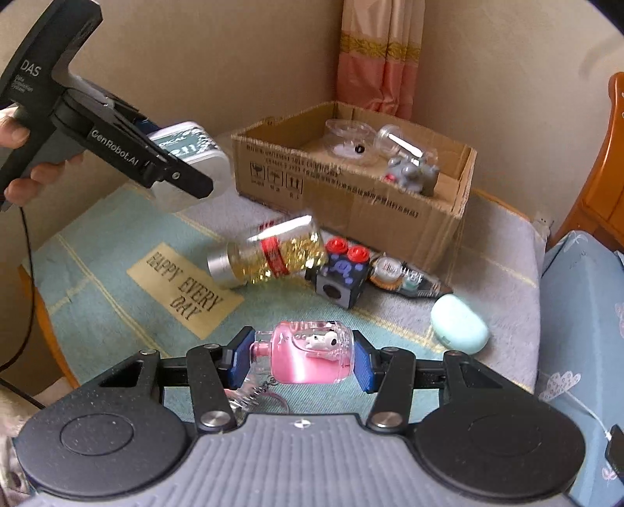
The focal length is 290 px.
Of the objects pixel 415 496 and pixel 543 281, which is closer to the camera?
pixel 415 496

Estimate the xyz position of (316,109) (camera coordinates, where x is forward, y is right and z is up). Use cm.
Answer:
(40.7, 2.3, 24.8)

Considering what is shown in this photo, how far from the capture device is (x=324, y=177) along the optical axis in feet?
0.874

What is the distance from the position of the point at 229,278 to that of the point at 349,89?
774 mm

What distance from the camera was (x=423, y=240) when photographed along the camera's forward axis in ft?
0.811

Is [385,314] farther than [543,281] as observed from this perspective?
No

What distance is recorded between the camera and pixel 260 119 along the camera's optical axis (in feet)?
2.091

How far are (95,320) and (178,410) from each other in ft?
0.396

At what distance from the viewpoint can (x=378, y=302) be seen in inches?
9.88

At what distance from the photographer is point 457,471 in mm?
37

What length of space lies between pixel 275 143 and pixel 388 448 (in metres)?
0.378

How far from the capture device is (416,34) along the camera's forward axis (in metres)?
0.594

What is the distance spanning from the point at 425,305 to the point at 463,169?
27.9cm

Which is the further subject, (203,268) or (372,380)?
(203,268)

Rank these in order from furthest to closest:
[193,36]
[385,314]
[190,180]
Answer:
[193,36], [385,314], [190,180]

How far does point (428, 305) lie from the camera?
0.821 feet

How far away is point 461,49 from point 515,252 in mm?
864

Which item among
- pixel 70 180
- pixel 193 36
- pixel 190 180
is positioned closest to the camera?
pixel 190 180

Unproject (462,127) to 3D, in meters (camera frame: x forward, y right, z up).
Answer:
(0.865, 0.593, 0.519)

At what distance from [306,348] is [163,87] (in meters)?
0.495

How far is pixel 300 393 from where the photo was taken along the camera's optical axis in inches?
7.54

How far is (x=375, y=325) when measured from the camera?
0.235 meters

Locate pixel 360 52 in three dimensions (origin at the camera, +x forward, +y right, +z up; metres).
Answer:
(0.624, 0.159, 0.590)
